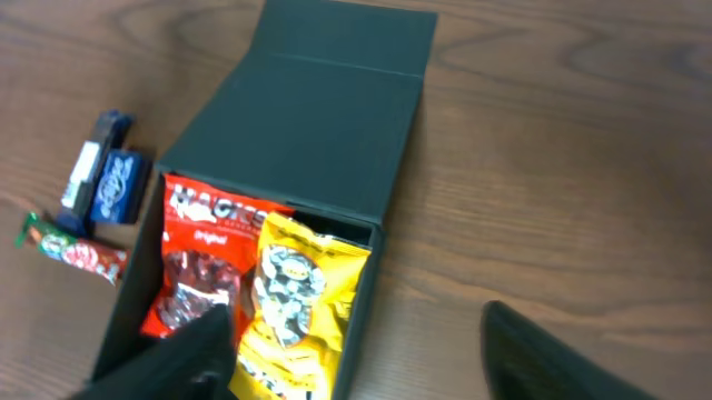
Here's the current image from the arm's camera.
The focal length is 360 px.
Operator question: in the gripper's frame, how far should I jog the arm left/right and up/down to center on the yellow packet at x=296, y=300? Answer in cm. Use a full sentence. The in-plane displacement from the gripper axis to the yellow packet at x=296, y=300 amounts to 4.5 centimeters to the left and 11.9 centimeters down.
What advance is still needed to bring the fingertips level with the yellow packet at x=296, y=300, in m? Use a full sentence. Moving straight along its axis, the tool tip reaches the level of the yellow packet at x=296, y=300 after 0.151 meters.
